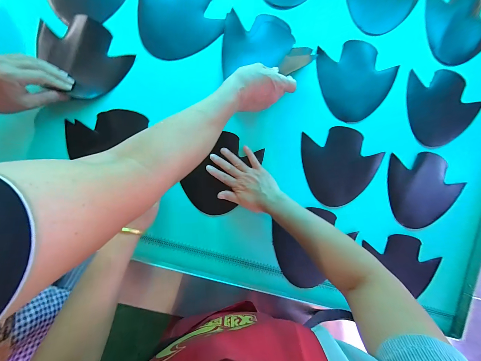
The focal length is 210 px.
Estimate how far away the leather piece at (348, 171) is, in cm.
50.0
